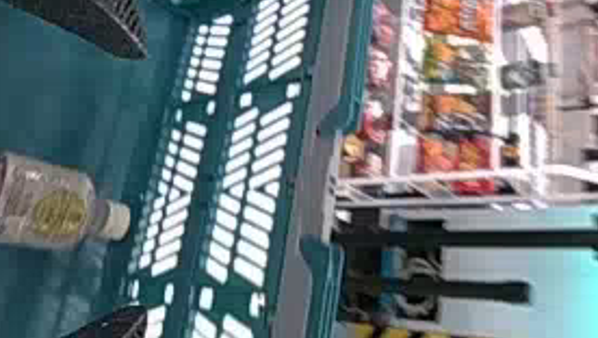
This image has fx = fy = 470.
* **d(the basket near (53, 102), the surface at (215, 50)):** 15.2 centimetres.
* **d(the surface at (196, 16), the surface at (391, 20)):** 127.3 centimetres.
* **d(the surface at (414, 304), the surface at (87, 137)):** 191.0 centimetres.
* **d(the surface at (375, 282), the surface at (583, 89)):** 525.1 centimetres.
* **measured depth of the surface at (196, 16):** 52.5 centimetres.
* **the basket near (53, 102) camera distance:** 42.3 centimetres.
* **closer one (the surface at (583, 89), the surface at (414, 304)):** The surface at (414, 304).
